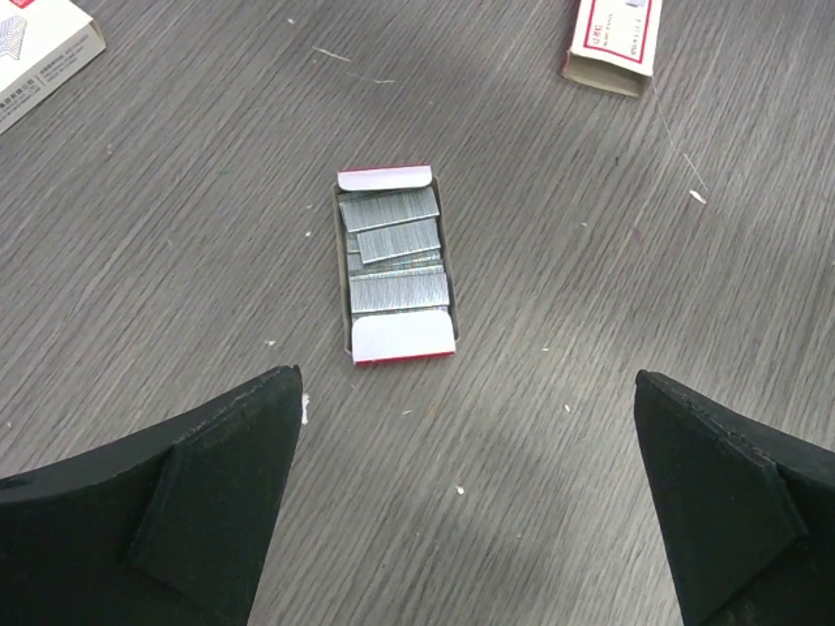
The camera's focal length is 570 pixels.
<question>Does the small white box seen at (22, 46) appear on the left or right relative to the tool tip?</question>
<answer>left</answer>
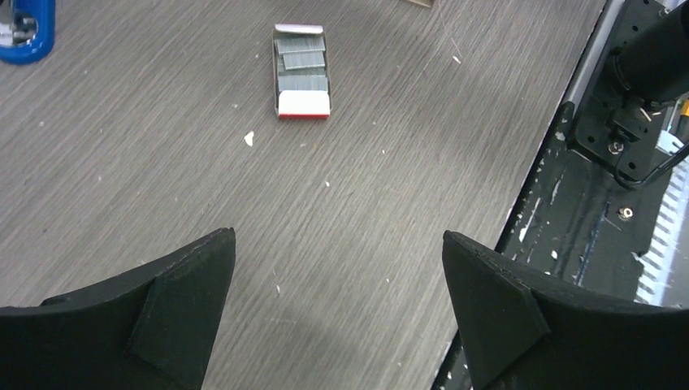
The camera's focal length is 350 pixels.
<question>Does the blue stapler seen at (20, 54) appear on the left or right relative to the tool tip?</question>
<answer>left</answer>
